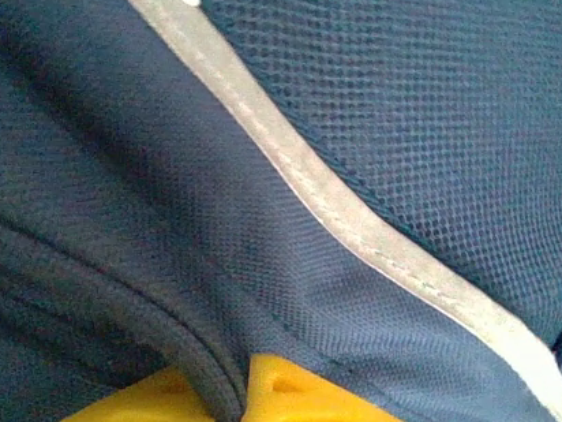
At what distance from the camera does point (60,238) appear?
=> 0.07 m.
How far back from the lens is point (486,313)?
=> 0.12 m.
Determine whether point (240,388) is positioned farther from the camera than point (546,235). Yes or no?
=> No.
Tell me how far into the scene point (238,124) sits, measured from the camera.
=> 0.08 m.
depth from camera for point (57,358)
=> 0.09 m.
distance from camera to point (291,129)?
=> 0.09 m.
